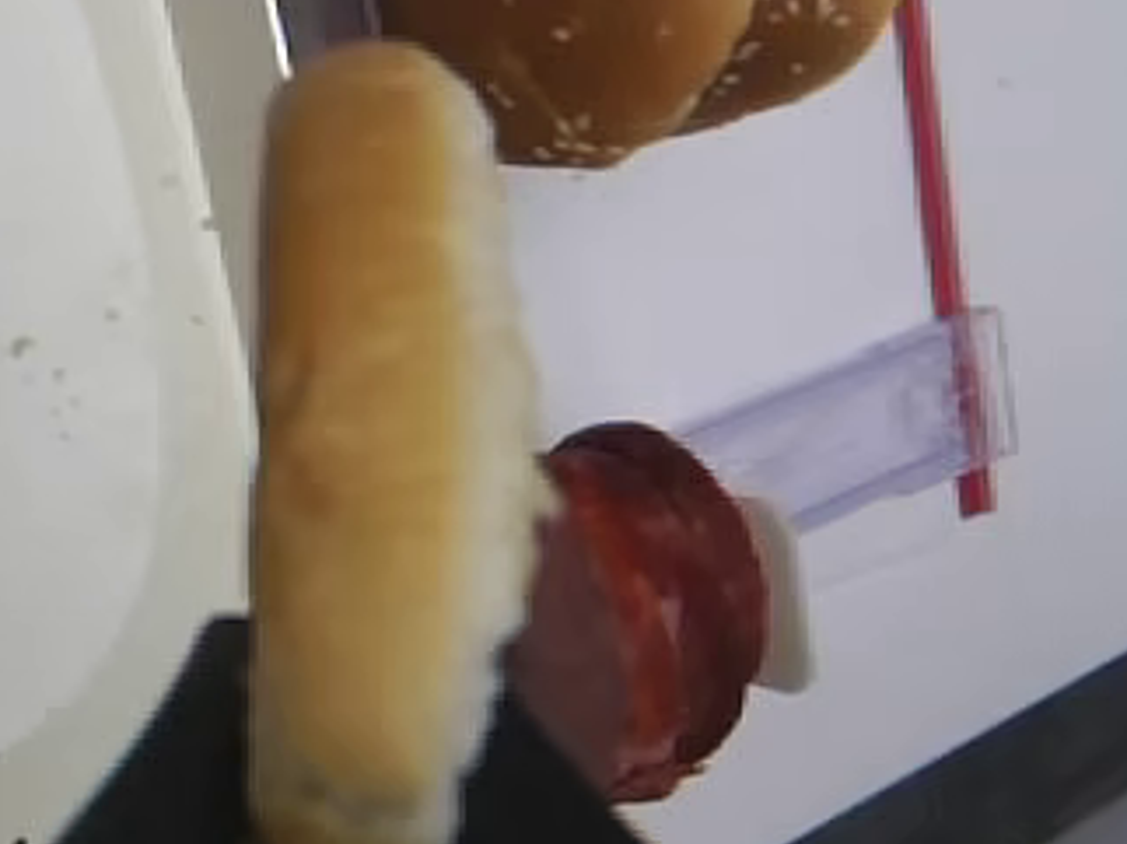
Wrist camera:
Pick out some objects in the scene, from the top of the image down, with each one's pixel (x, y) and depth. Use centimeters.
1. clear plastic holder: [922, 407]; 41.0 cm
2. red salami slice: [642, 646]; 28.1 cm

